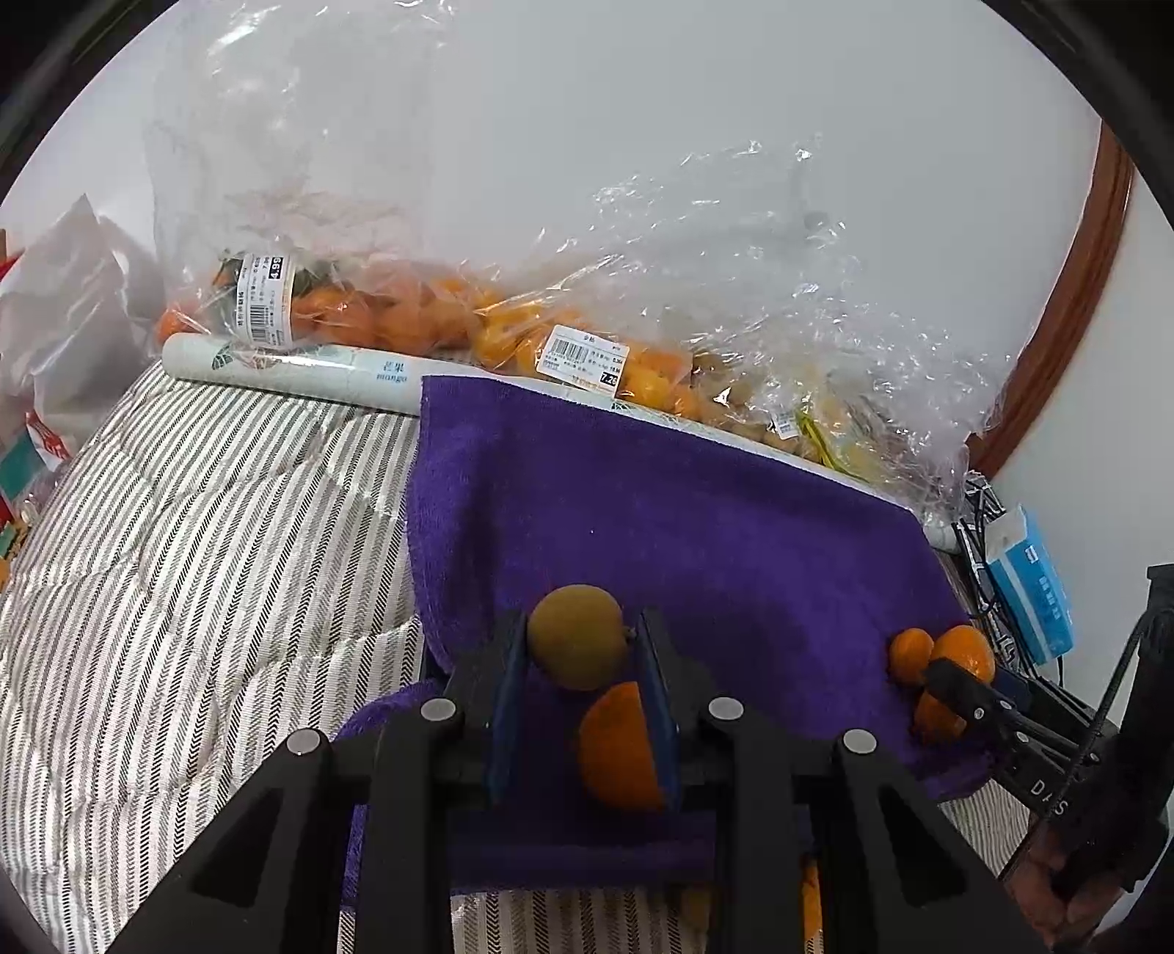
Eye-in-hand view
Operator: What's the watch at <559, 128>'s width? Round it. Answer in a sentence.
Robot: I can't answer that: there isn't a watch in the photo.
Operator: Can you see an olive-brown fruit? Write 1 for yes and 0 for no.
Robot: 1
